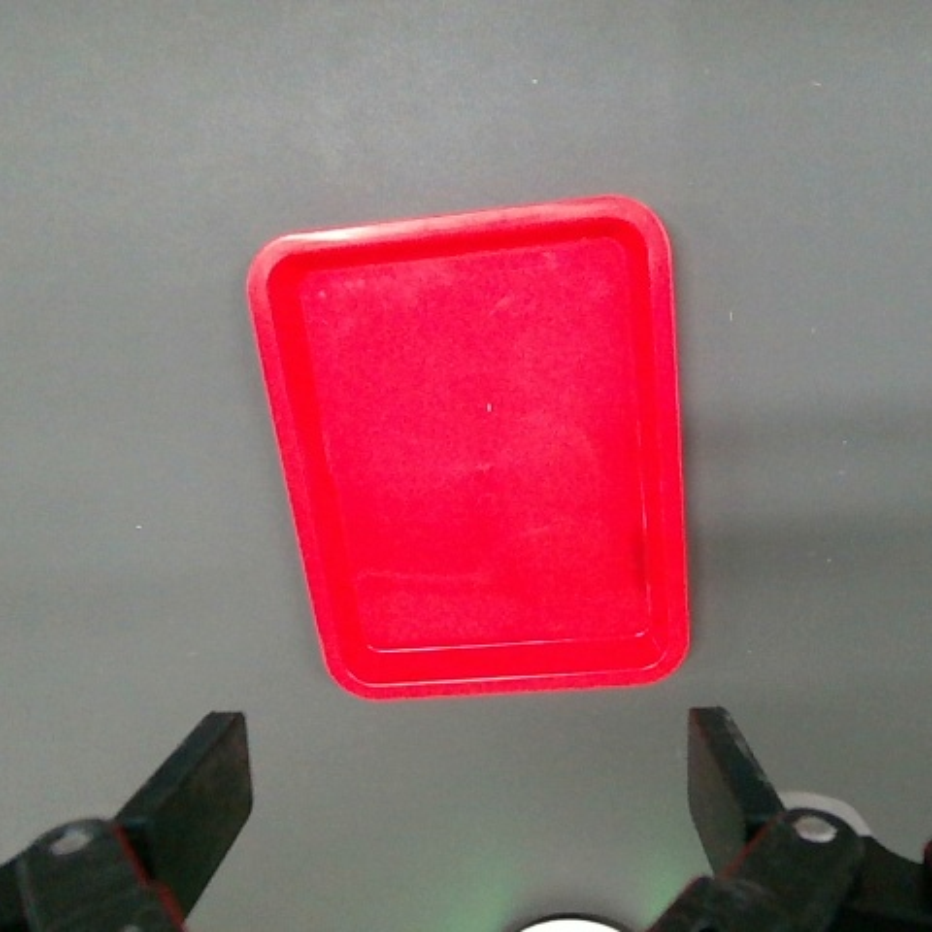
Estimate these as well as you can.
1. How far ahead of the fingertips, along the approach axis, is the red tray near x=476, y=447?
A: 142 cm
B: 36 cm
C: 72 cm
B
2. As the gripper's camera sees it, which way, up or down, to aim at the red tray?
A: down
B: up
B
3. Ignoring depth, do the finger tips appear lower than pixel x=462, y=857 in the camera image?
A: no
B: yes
A
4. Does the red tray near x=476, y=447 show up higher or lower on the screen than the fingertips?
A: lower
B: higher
B
